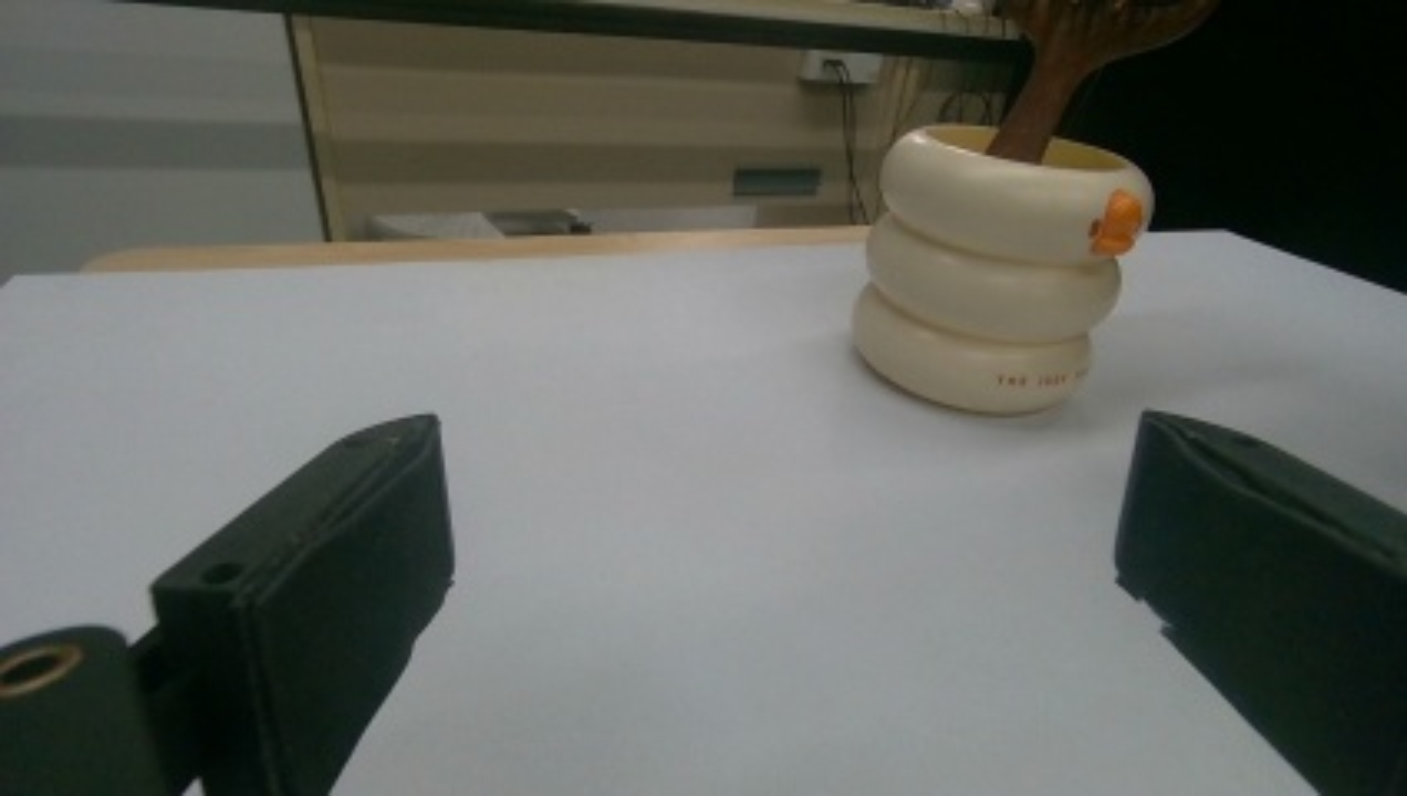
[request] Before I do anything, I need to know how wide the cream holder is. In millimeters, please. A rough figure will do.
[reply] 97
